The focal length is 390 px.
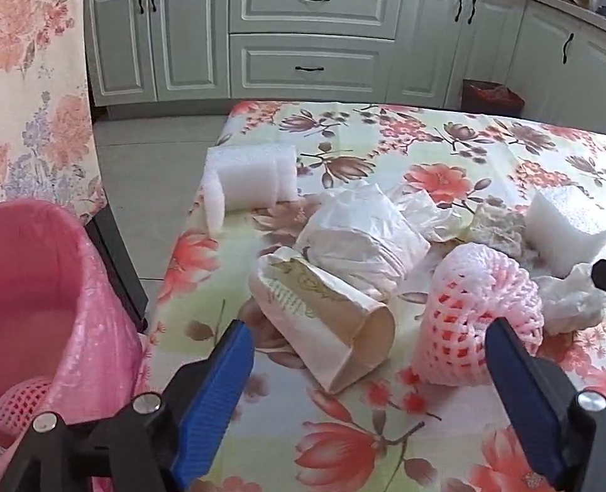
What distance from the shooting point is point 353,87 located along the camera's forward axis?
1665 mm

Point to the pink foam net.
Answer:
(476, 311)

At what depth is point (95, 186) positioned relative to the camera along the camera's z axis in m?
0.638

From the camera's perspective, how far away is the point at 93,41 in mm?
1490

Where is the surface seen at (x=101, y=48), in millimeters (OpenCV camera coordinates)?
(-1017, -916, 1515)

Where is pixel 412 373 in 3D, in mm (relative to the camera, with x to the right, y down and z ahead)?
(71, 86, 242)

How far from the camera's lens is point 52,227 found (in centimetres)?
25.5

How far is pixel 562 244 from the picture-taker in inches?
11.04

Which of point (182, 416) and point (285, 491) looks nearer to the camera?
point (182, 416)

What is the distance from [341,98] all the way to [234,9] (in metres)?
0.652

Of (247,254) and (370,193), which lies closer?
(370,193)

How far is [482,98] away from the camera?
1.420m

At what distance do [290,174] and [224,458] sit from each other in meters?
0.241

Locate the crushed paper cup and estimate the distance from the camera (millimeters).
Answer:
[325, 317], 247 millimeters

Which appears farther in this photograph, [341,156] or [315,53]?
[315,53]

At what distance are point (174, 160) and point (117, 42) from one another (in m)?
0.693

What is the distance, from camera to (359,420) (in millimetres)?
222

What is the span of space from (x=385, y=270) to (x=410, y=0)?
1579 mm

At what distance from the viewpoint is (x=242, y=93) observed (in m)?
1.702
